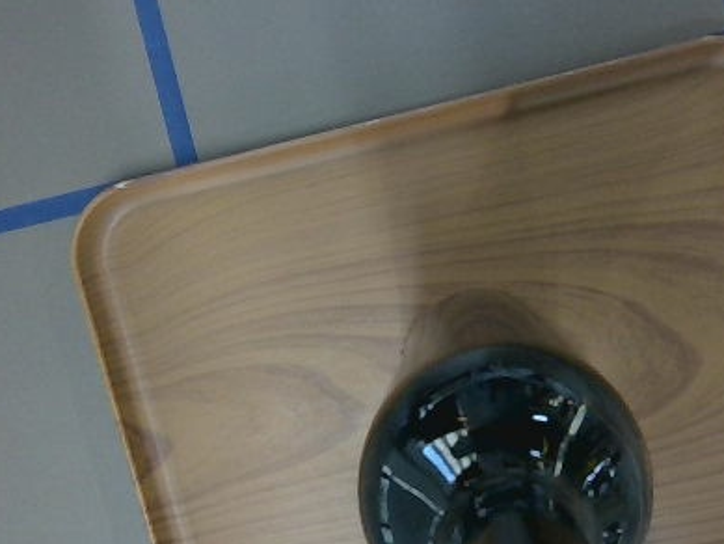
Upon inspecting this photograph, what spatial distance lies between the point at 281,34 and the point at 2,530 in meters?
0.26

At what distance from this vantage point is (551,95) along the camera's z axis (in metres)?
0.36

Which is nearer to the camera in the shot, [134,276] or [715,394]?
[715,394]

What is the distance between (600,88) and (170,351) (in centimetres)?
21.8

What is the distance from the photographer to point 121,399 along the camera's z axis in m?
0.40

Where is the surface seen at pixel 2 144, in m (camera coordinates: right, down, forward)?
(-0.155, -0.055, 0.398)

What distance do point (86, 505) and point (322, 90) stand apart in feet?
0.71

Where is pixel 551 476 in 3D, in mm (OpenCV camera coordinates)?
(42, 45, 187)

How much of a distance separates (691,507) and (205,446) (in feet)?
0.71

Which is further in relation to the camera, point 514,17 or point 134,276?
point 134,276

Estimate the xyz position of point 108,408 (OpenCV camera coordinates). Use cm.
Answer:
(-11.3, 6.2, 39.9)

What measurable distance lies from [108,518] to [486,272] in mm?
205

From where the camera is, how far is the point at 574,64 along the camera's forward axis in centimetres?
35.9

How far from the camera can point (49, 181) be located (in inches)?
15.60

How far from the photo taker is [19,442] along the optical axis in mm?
407

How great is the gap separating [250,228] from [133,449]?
11.3 cm

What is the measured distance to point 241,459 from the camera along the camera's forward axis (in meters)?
0.39

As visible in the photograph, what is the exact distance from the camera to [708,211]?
0.35 meters

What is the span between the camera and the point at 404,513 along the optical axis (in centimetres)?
19.7

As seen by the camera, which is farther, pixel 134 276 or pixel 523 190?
pixel 134 276

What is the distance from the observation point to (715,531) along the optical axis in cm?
35.7
